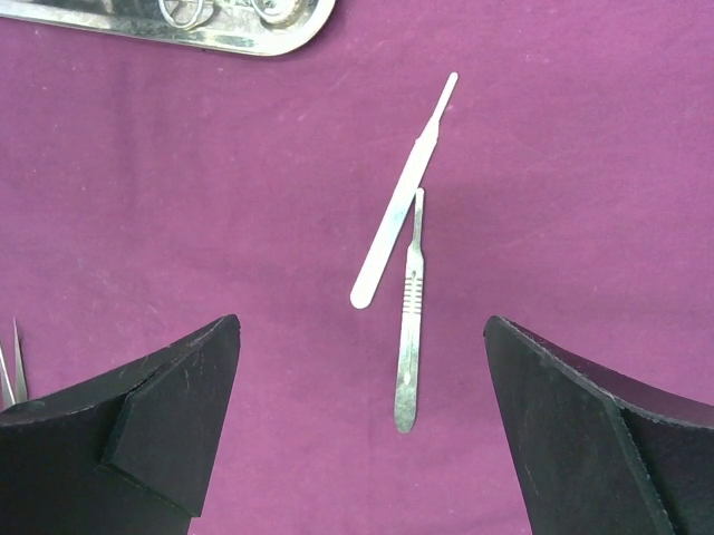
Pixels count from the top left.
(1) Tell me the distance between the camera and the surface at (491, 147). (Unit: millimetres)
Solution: About 203 mm from the camera.
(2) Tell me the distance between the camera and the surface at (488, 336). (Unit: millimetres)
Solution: About 150 mm from the camera.
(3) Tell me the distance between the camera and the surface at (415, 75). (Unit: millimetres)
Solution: About 203 mm from the camera.
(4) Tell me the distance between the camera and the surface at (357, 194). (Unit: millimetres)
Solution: About 221 mm from the camera.
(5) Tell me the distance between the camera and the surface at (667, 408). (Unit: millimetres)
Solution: About 71 mm from the camera.
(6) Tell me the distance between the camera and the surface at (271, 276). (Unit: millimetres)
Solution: About 241 mm from the camera.
